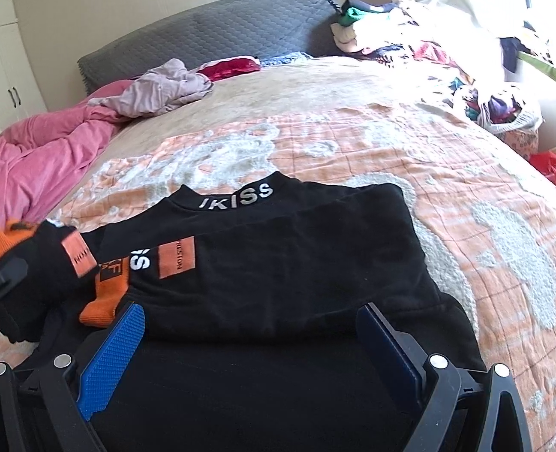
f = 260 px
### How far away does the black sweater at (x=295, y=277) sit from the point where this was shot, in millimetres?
Approx. 226 mm

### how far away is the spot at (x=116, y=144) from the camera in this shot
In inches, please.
Approx. 31.0 in

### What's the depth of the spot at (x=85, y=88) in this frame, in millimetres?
Approx. 1724 mm

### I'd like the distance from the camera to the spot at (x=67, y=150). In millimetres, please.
Approx. 586 mm

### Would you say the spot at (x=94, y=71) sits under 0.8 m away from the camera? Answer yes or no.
No

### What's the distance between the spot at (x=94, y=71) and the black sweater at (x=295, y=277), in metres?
Approx. 2.440 m

